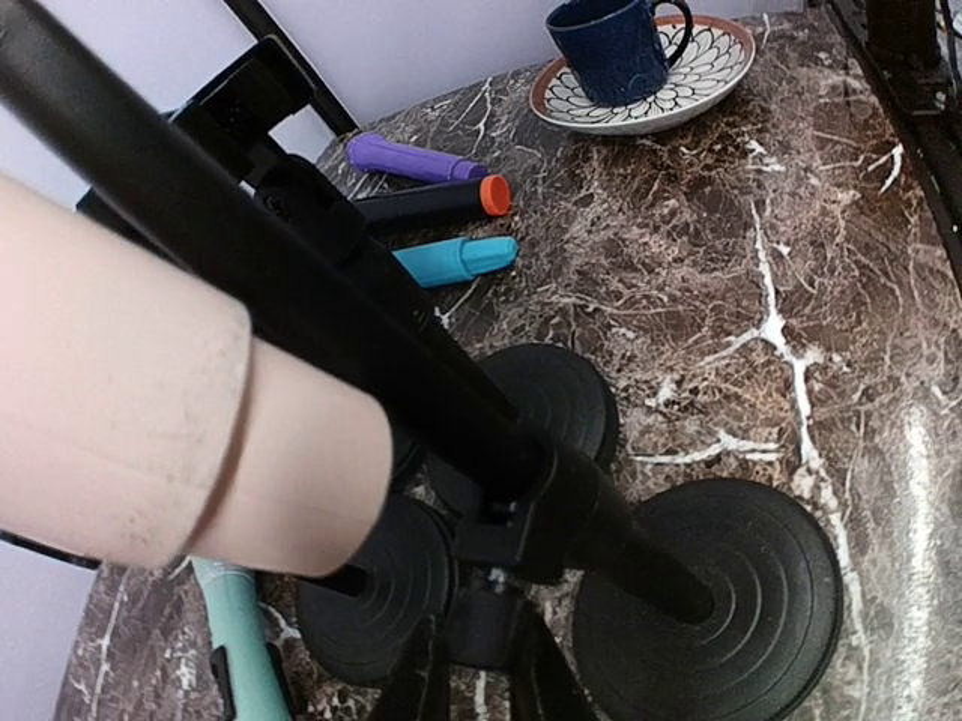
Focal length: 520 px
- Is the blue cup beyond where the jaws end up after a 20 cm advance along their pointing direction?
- yes
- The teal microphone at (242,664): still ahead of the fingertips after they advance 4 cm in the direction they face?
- yes
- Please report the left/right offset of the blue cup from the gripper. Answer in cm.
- right: 10.3 cm
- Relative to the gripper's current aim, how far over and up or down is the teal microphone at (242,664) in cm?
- left: 12.3 cm / down: 15.2 cm
